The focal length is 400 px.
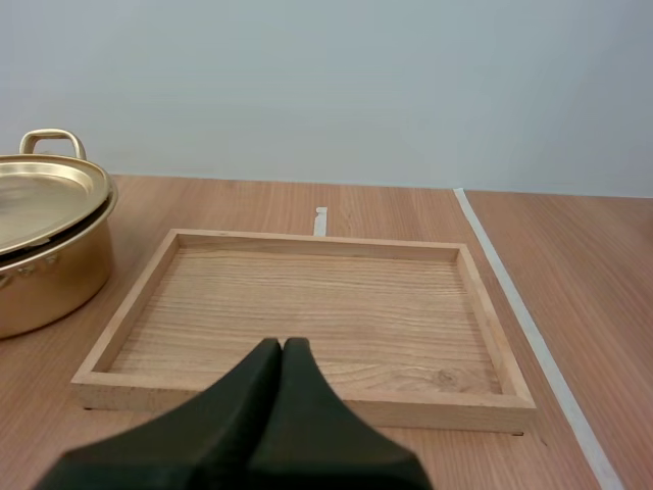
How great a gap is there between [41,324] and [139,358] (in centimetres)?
8.6

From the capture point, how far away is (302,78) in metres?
0.407

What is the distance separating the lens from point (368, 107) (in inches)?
16.63

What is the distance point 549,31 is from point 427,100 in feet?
0.414

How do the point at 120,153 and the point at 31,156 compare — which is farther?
the point at 120,153

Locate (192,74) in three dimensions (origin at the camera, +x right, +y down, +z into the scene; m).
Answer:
(-0.142, -0.182, 0.408)

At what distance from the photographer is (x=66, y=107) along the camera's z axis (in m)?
0.433

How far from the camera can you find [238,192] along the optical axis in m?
0.452

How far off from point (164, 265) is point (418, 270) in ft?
0.686

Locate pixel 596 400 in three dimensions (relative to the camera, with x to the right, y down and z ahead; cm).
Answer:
(16.9, 9.6, 24.7)

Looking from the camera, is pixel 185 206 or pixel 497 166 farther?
pixel 497 166

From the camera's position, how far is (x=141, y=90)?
41.9 cm

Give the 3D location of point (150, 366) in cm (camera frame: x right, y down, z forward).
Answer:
(-11.2, 7.4, 24.6)

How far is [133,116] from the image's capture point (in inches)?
17.19

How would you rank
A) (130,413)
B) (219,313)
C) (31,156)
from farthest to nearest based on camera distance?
(31,156), (219,313), (130,413)

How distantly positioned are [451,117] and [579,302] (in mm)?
225

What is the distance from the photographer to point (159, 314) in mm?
283

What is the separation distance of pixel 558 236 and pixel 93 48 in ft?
1.670

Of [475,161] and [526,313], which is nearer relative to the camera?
[526,313]

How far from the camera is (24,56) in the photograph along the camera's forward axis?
403 millimetres

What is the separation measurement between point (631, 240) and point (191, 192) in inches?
18.51

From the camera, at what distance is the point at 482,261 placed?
36.2cm

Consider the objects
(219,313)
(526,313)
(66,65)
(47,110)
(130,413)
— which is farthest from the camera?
(47,110)
